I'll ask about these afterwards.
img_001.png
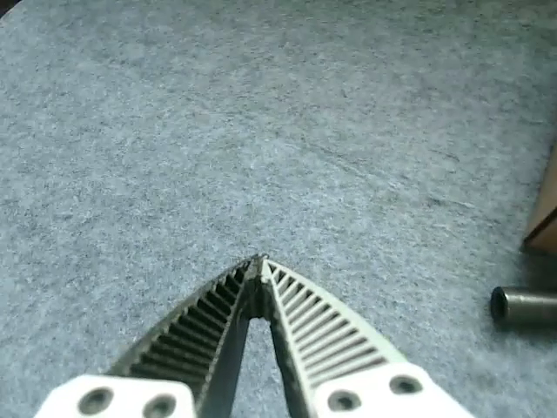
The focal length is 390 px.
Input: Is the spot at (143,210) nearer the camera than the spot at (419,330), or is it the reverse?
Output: spot at (419,330)
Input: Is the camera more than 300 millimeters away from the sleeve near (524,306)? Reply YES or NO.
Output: NO
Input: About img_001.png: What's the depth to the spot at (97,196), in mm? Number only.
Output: 250
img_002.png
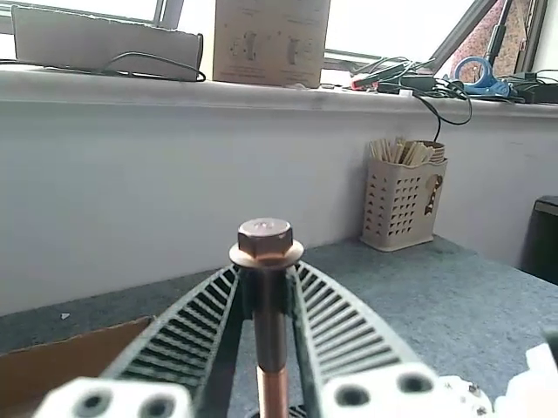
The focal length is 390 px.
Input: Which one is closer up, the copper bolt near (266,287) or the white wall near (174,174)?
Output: copper bolt
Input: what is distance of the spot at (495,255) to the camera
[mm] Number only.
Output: 1042
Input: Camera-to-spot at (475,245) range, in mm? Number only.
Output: 971
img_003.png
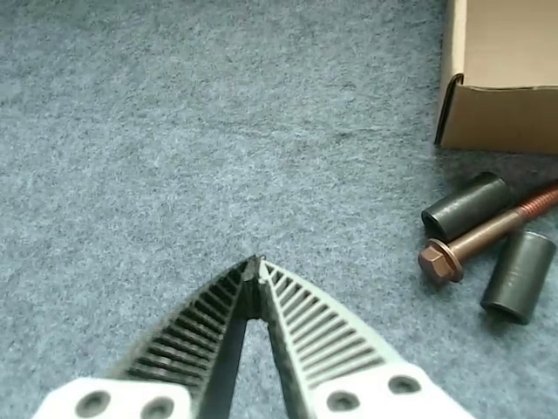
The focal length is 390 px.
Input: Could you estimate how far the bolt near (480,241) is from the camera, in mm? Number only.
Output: 166
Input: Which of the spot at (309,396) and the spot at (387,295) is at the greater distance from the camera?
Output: spot at (387,295)
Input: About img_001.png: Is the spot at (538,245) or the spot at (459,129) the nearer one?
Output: spot at (538,245)
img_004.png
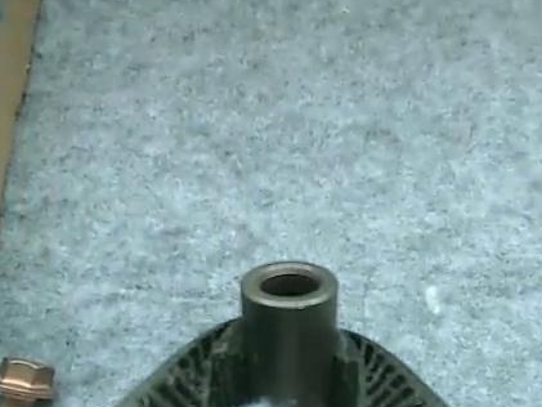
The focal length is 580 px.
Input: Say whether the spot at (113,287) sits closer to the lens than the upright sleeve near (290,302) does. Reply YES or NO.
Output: NO
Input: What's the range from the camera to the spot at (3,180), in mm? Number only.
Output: 213
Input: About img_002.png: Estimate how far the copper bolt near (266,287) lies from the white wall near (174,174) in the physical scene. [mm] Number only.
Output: 412
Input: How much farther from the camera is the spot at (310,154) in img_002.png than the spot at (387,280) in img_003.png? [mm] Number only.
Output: 442
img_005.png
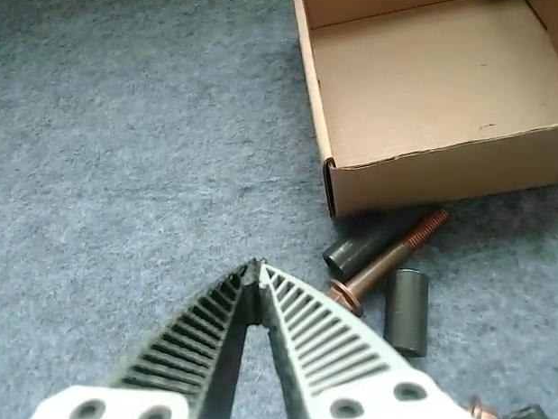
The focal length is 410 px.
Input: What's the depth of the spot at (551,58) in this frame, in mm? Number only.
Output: 234
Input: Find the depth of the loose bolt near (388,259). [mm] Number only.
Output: 187
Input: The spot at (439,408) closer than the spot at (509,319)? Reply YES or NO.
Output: YES
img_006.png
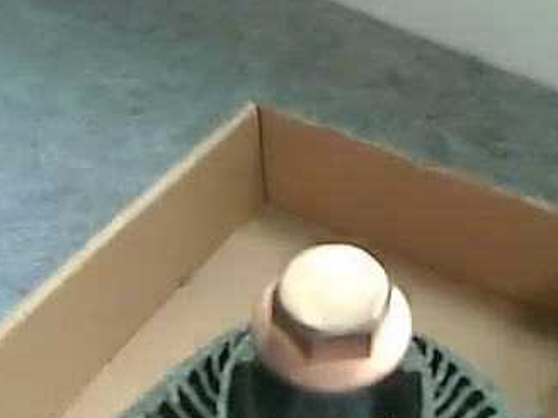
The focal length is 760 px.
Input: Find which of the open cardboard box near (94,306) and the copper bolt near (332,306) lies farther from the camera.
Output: open cardboard box
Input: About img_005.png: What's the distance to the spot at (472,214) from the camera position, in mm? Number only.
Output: 200
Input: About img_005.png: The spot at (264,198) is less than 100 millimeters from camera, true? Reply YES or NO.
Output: NO
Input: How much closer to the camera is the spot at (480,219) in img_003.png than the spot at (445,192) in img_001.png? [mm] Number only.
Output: 58
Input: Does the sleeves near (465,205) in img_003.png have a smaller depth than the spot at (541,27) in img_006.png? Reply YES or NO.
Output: YES
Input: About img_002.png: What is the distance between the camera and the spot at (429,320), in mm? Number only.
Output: 500
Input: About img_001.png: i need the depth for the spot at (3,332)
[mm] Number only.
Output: 208
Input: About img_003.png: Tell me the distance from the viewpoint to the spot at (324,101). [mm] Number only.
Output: 228
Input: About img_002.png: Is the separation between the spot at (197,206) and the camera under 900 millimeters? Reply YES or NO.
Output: YES
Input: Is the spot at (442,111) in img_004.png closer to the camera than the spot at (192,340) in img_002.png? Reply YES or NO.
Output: NO
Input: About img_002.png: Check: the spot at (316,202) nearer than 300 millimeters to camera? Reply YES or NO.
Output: NO
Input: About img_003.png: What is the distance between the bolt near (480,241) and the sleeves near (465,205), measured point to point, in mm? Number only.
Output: 16
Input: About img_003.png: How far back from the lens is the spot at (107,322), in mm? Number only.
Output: 202
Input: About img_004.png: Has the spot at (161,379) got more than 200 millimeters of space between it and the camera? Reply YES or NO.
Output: NO
